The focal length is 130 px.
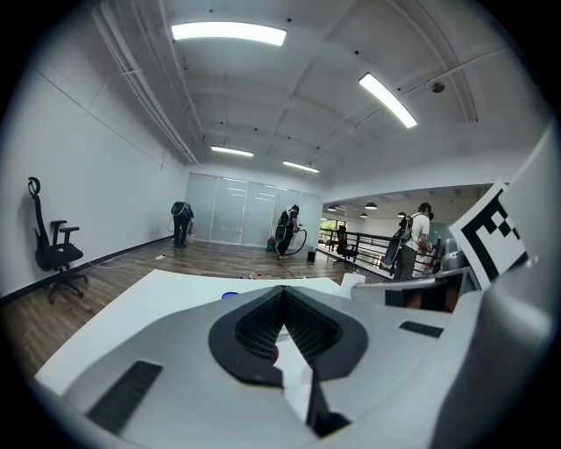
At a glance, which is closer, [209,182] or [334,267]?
[334,267]

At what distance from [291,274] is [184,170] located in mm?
4770

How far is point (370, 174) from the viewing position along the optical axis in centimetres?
330.4

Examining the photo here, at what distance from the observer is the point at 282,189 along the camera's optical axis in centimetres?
490.1

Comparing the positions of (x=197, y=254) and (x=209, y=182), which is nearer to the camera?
(x=197, y=254)

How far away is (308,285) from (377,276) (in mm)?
3265

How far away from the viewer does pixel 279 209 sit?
4.862 m

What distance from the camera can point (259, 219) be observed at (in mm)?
4653

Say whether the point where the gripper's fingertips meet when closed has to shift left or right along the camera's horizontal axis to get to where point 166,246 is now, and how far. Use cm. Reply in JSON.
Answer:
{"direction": "left", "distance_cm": 283.7}

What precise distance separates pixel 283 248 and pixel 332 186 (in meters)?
3.176

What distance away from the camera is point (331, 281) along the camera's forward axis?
2.194 feet

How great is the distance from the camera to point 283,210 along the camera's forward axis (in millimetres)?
4906

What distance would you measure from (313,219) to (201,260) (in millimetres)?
4195

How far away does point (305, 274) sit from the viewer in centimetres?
257.8

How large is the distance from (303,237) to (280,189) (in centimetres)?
202.9

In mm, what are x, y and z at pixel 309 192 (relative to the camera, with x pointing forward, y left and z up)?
(5211, -1177, 1245)

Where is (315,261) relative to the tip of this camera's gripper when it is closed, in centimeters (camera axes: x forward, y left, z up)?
(352.9, -97.4, -105.4)

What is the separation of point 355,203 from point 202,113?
592.5 centimetres

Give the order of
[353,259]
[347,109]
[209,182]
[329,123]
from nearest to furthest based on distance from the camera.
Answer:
[347,109] → [329,123] → [353,259] → [209,182]

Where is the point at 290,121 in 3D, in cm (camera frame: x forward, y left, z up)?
(299.1, -25.9, 269.3)

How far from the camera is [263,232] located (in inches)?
184.41

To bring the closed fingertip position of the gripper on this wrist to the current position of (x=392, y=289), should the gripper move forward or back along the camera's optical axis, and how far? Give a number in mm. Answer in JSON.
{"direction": "back", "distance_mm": 20}

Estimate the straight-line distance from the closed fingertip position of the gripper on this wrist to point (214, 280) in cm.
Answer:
51.6

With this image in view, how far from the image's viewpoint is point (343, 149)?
3.744m

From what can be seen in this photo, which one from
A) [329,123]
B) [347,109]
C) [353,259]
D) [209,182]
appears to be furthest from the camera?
[209,182]

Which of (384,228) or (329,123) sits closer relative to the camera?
(329,123)

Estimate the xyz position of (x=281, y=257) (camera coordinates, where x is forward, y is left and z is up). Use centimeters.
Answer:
(365.9, -2.9, -96.7)
